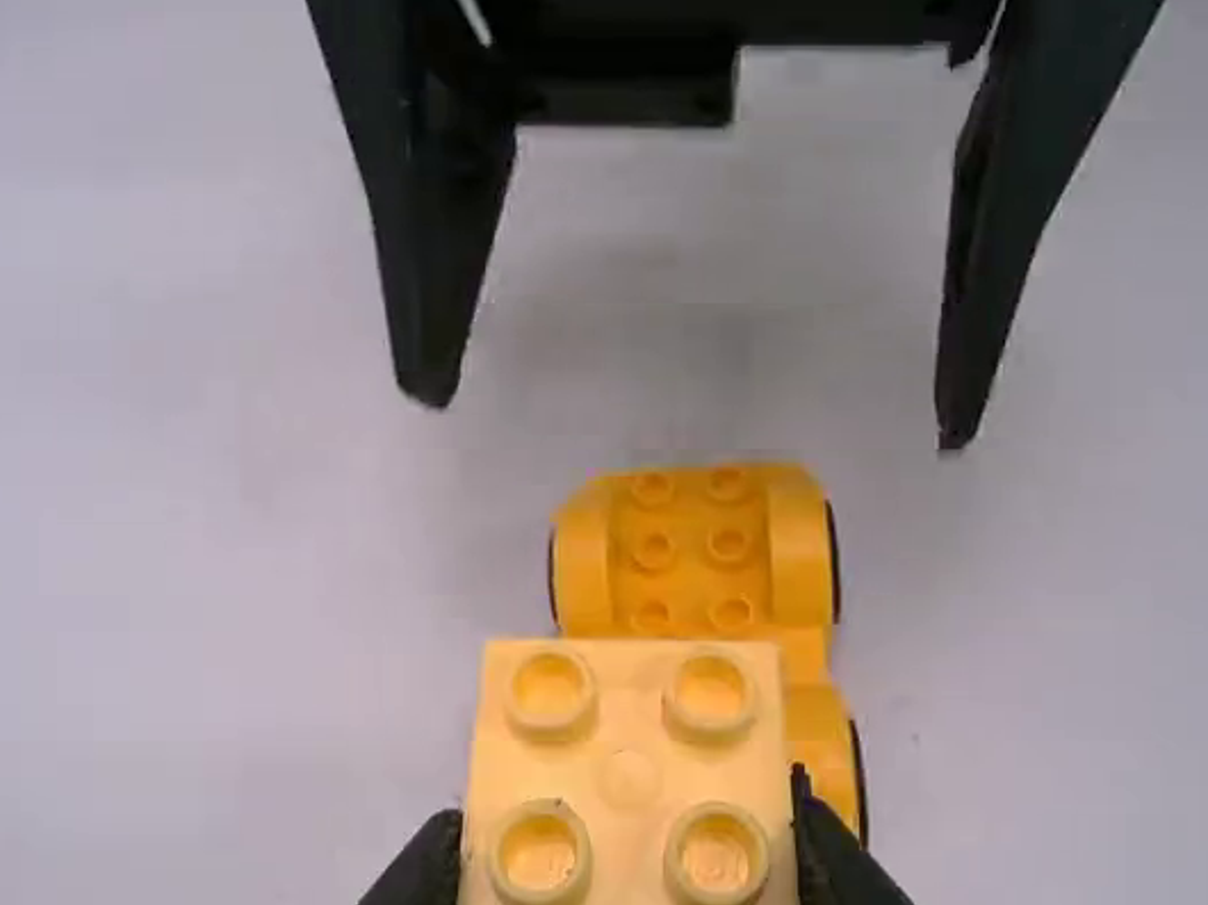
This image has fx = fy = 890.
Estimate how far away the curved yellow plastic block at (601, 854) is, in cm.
8.3
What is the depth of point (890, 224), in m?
0.263
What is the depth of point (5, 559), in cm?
24.5
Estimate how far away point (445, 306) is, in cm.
16.4
